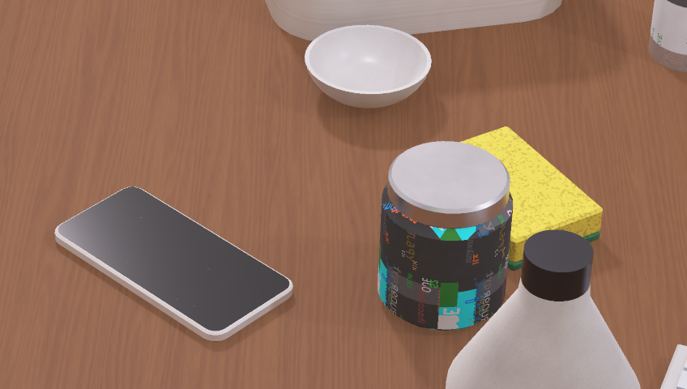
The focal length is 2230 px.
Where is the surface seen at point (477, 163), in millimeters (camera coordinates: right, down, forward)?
(83, -19, 1379)

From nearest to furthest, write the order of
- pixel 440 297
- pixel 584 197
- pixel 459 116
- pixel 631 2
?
pixel 440 297 < pixel 584 197 < pixel 459 116 < pixel 631 2

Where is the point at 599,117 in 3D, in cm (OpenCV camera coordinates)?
(18.3, -5.5, 159.3)

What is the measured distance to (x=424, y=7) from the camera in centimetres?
166.4

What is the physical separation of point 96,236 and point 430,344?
0.767 ft

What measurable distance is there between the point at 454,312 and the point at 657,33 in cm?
36.2

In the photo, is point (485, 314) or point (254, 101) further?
point (254, 101)

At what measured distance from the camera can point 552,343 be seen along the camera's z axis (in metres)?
0.96

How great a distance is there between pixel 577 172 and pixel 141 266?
1.040 ft

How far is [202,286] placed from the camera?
1413 millimetres

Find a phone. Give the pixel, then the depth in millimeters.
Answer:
(174, 263), 1431 millimeters

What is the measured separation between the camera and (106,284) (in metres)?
1.43

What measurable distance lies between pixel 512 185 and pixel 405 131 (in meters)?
0.12

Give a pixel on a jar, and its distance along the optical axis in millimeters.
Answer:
(445, 236), 1349 millimeters

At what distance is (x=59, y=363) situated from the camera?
1362 mm

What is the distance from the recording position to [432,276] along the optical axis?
136.6 cm

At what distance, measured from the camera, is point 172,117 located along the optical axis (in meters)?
1.58

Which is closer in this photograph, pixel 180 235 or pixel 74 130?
pixel 180 235

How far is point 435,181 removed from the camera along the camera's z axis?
136.2cm
